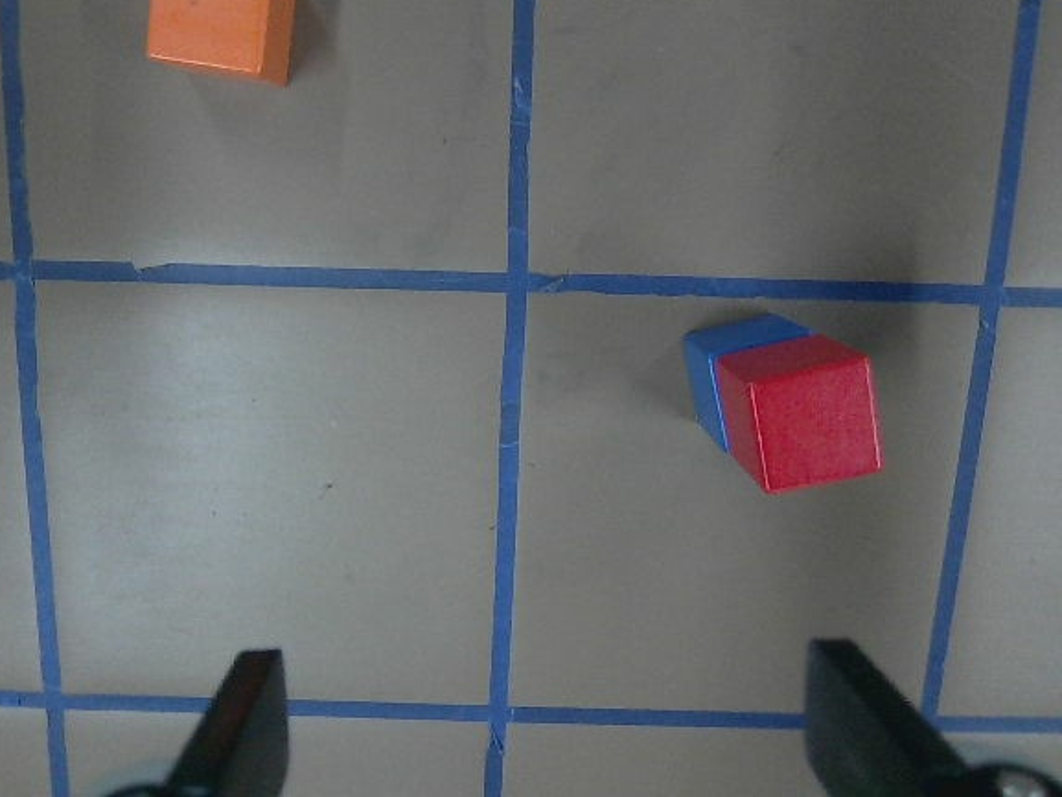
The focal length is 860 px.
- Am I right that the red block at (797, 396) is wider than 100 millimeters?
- No
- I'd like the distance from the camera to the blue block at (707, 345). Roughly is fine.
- Roughly 400 millimeters
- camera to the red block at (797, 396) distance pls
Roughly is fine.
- Roughly 339 millimeters
